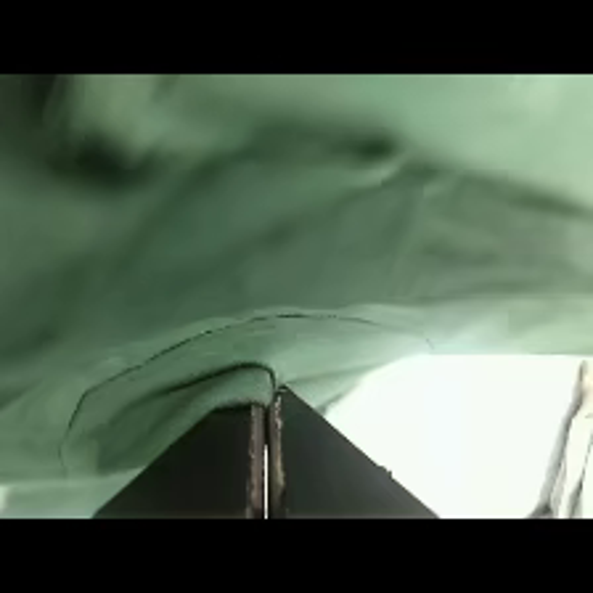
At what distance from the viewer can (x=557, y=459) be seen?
693 millimetres
